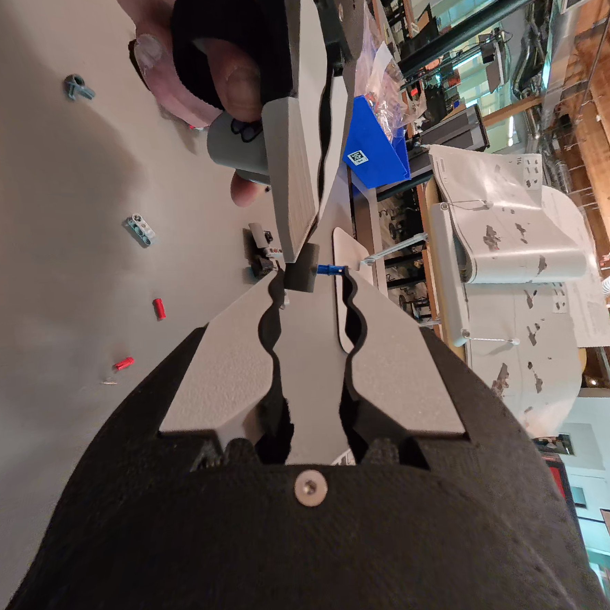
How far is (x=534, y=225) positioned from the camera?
419 millimetres

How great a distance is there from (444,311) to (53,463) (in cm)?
41.7

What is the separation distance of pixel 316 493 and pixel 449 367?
5.0 cm

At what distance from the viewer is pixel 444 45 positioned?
79.5 cm

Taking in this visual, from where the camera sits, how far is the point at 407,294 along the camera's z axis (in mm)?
3959

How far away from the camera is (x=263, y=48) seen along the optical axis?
101 mm

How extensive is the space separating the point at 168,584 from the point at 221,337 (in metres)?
0.057

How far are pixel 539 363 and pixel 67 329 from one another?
53.7 cm

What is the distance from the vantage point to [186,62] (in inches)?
4.47

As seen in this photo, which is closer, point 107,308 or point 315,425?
point 107,308

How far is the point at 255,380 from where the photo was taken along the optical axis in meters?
0.075

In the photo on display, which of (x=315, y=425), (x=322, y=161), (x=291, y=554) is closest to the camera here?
(x=291, y=554)

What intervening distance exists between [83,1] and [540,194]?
61.2 centimetres

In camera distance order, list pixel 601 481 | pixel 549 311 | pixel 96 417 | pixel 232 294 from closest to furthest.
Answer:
1. pixel 96 417
2. pixel 232 294
3. pixel 549 311
4. pixel 601 481

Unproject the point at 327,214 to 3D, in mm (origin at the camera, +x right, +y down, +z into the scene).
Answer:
(39, -160, 479)

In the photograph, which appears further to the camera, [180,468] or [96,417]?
[96,417]

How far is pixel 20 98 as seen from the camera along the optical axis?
0.554 ft

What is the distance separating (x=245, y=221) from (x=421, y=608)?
31.4cm

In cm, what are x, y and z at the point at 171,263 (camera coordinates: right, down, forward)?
(-11.0, -3.5, 23.2)

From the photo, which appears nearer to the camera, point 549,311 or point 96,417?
point 96,417

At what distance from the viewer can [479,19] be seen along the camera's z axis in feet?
2.427

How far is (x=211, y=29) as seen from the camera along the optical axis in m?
0.101

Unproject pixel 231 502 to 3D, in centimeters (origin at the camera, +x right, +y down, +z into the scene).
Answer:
(-1.3, 3.4, 4.9)
